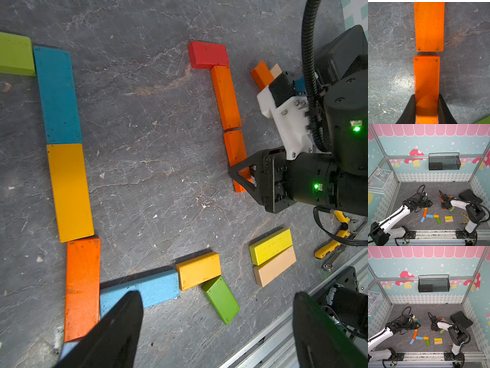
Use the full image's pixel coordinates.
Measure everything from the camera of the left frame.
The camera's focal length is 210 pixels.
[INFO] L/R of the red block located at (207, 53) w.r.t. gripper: left
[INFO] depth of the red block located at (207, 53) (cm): 31.0
